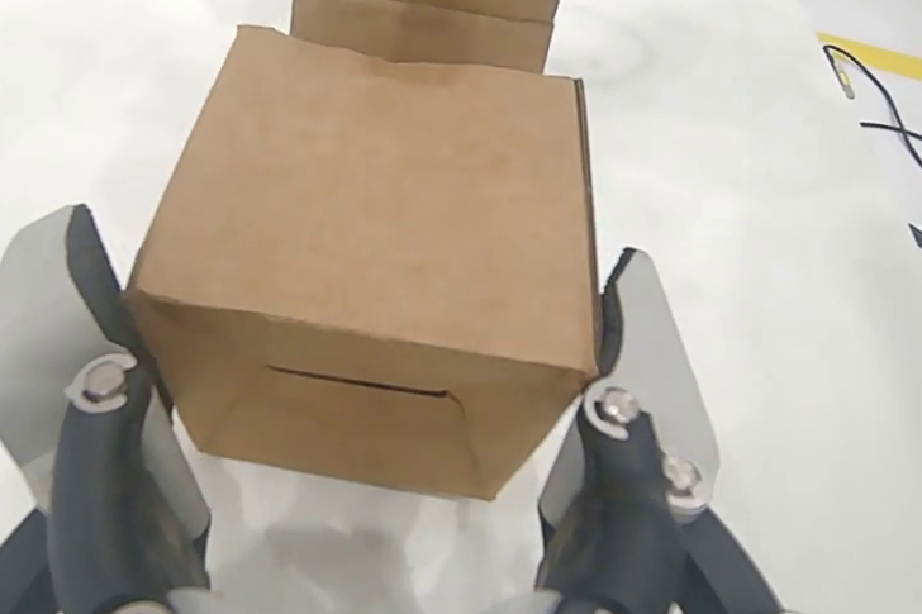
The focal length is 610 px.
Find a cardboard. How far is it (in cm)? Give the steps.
Position in the image: (365, 286)
Endpoints: (151, 228), (597, 302)
Apparent size = √((597 - 151)² + (302 - 228)²) = 452 px
Physical size ≈ 7.6 cm
Distance from the camera = focal length × physical size / apparent size = 610 × 7.6 / 452 = 10.3 cm
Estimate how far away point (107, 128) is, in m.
0.220
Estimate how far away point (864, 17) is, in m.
1.561
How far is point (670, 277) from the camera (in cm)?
22.1
